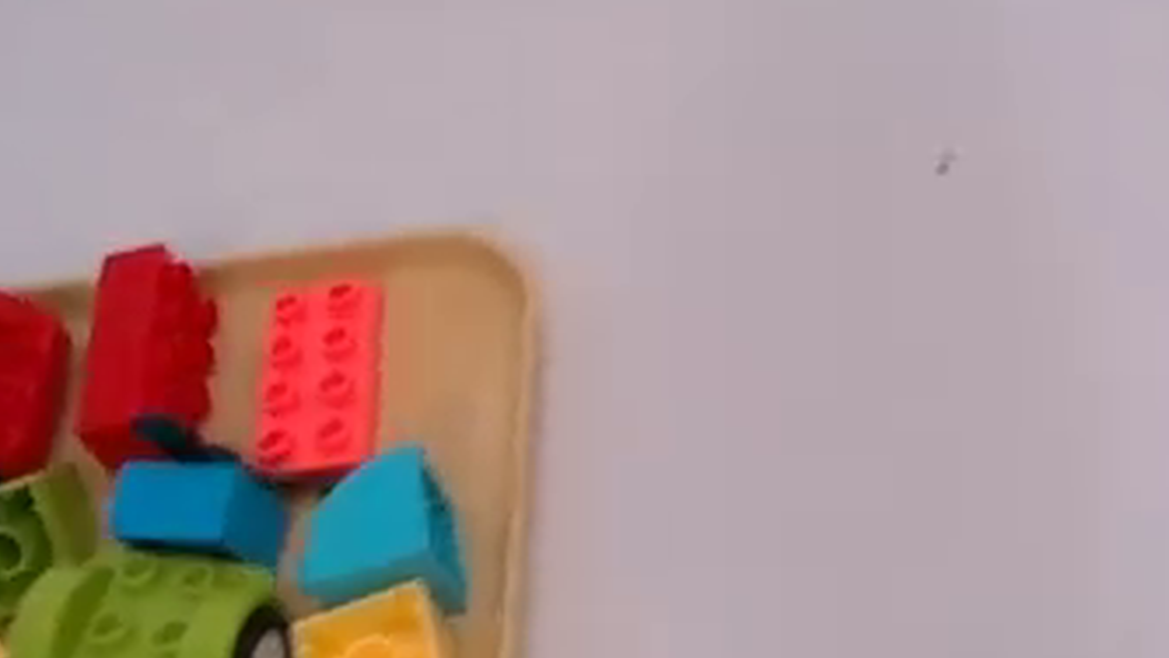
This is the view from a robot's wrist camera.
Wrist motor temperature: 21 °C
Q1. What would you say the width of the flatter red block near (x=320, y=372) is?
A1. 3.6 cm

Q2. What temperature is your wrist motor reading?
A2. My wrist motor is reading 21 °C.

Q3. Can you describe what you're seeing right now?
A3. I see colourful toy building blocks in red, blue, green and yellow on a tan tray, which sits on a plain pale surface.

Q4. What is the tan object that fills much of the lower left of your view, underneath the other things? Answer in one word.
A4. Tray

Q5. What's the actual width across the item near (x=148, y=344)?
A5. 3.6 cm

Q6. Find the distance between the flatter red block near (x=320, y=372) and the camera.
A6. 38.0 cm

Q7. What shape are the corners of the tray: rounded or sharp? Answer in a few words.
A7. Rounded

